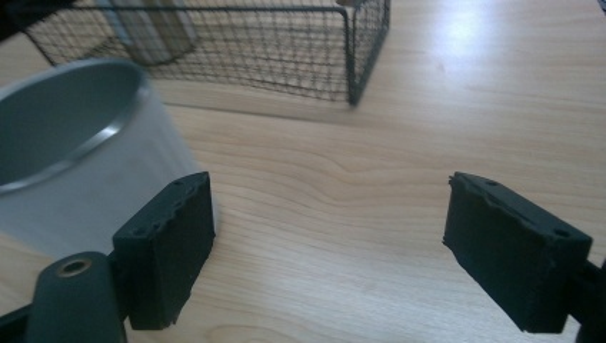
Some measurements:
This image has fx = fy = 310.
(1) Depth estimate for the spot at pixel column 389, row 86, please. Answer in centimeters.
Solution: 26.8
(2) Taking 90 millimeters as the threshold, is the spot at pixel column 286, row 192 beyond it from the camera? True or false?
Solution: True
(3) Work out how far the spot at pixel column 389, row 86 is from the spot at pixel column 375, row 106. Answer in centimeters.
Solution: 2.9
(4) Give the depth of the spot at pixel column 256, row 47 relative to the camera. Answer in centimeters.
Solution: 35.1
